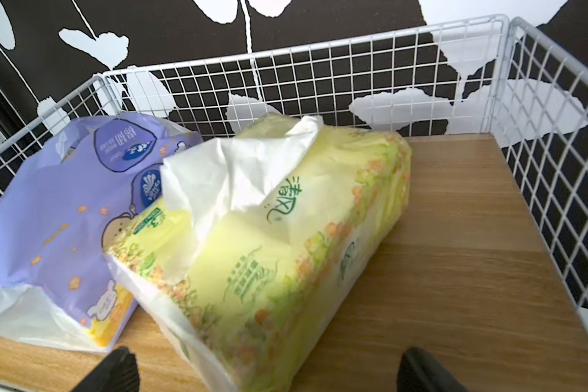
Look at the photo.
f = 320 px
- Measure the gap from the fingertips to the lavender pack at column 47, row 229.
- 10.6 centimetres
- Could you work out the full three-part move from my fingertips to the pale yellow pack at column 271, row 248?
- 0.2 centimetres right, 1.6 centimetres up and 2.9 centimetres forward
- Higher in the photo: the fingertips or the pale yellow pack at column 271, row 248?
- the pale yellow pack at column 271, row 248
